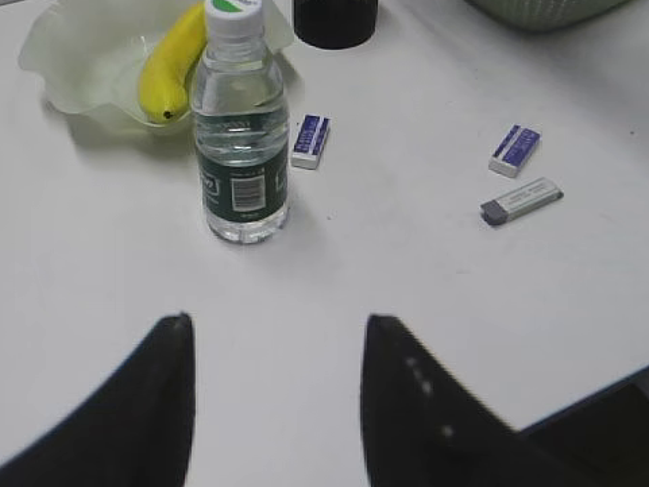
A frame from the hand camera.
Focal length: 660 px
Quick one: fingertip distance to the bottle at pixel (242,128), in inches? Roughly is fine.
That's about 10 inches.
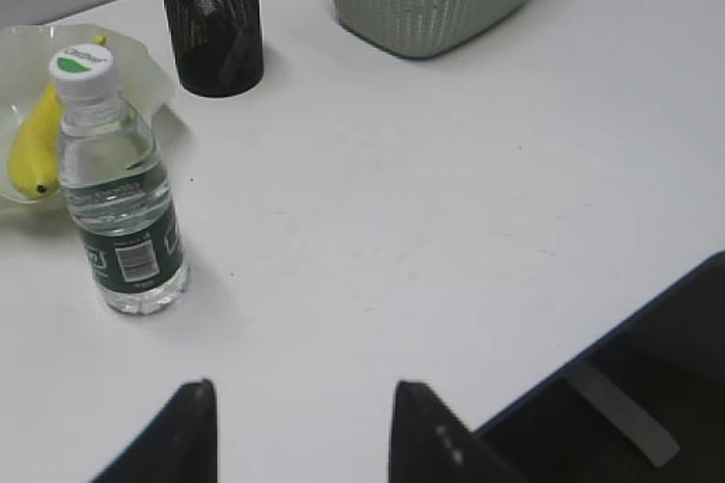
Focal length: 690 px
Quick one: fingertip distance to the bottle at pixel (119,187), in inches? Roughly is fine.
That's about 10 inches.
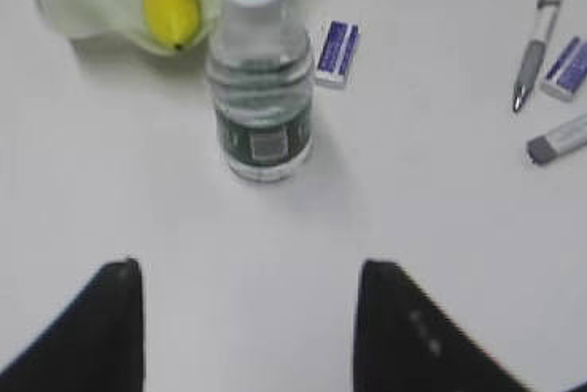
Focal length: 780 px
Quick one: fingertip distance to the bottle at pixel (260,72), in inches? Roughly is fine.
That's about 11 inches.
